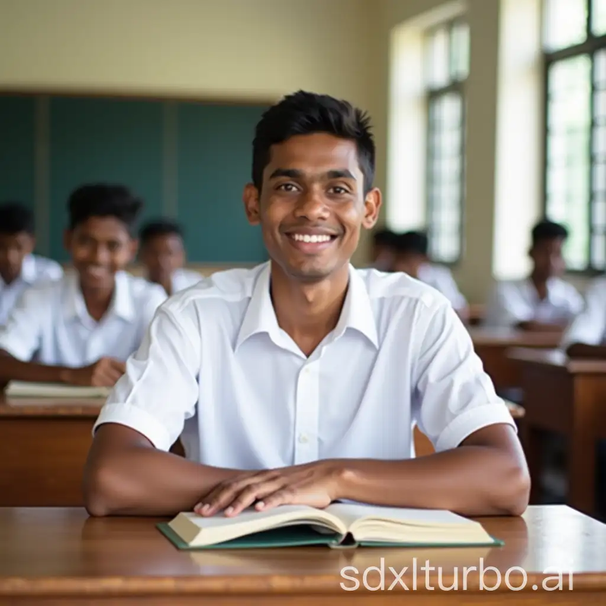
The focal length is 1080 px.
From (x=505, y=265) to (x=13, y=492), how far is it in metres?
4.86

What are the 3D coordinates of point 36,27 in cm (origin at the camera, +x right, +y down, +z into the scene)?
(-210, -217, 854)

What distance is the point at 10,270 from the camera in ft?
17.8

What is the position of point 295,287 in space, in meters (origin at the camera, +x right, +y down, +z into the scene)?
(-0.01, -0.03, 1.85)

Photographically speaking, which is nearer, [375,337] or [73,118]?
[375,337]

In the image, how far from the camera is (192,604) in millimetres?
1143

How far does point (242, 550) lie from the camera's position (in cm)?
127

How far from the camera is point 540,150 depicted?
22.7 ft

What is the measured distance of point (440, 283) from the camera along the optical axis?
22.3ft

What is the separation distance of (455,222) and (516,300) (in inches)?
82.3

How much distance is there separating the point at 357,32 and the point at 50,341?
20.9ft

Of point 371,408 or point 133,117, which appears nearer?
point 371,408

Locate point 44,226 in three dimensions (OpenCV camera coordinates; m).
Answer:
(-2.05, -0.60, 8.59)

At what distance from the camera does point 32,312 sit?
3.29m

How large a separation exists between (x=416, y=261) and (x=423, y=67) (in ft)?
10.7

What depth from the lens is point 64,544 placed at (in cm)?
130

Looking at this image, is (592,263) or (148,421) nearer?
(148,421)

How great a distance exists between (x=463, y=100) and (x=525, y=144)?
113cm

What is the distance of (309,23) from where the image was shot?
29.5 feet

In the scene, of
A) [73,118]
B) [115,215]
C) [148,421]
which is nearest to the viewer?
[148,421]

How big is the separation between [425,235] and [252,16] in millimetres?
3459

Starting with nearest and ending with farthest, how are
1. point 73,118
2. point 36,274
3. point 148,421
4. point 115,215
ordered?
point 148,421, point 115,215, point 36,274, point 73,118

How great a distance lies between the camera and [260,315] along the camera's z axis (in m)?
1.83
